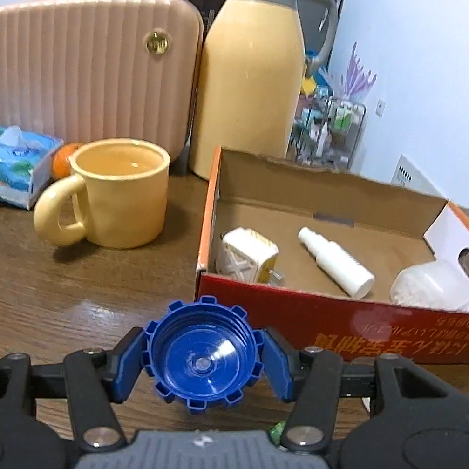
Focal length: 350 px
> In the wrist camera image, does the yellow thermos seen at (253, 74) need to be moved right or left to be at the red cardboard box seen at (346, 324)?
right
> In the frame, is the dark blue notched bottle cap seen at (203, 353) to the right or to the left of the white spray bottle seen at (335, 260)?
left
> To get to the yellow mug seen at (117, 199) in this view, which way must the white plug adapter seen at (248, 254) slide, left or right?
left
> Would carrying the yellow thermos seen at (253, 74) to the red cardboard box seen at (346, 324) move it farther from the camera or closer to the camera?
closer
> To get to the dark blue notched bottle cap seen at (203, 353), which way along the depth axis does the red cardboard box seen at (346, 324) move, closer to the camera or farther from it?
closer
